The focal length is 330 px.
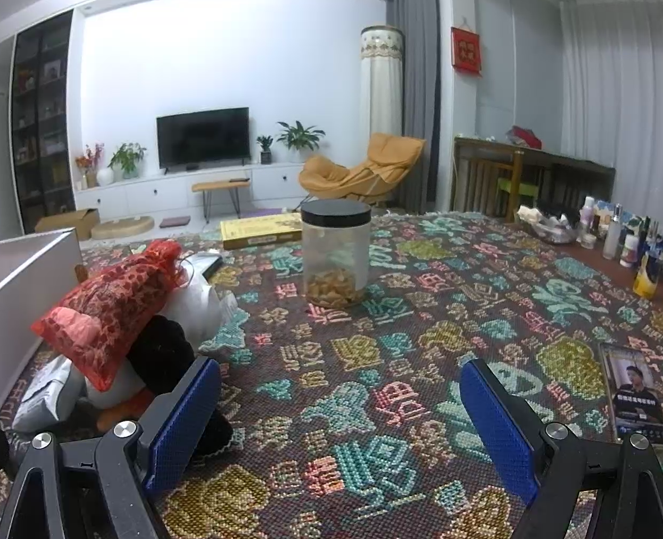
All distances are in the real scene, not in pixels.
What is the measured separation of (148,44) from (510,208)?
134.18 inches

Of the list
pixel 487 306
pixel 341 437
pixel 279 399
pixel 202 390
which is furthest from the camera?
pixel 487 306

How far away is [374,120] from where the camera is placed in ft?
8.97

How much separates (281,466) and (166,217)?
294.6 centimetres

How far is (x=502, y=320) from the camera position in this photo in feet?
1.22

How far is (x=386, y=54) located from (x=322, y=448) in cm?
308.4

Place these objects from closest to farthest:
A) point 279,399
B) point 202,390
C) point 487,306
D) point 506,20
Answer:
point 202,390 < point 279,399 < point 487,306 < point 506,20

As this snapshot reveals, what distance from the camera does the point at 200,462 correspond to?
0.642 feet

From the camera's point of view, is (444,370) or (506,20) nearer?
(444,370)

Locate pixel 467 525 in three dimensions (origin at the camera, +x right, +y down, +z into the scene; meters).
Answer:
(0.085, 0.163, 0.148)

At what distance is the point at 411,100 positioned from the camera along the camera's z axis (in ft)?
8.44

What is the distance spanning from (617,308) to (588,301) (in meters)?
0.06

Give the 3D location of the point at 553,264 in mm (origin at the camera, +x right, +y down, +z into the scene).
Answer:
(421, -11, 525)

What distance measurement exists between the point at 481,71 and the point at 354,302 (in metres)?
2.79

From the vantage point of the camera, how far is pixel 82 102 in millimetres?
2213

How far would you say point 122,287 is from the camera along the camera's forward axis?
0.18 metres

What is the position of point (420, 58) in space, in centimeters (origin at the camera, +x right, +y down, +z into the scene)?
(75.3, -180.2, 232.2)

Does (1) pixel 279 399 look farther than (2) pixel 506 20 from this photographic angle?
No

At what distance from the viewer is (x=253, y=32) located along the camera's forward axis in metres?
2.41

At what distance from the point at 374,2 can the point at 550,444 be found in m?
3.69

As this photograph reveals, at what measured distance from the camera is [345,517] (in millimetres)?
162

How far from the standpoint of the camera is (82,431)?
19.7 centimetres

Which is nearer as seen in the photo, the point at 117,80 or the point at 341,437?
the point at 341,437
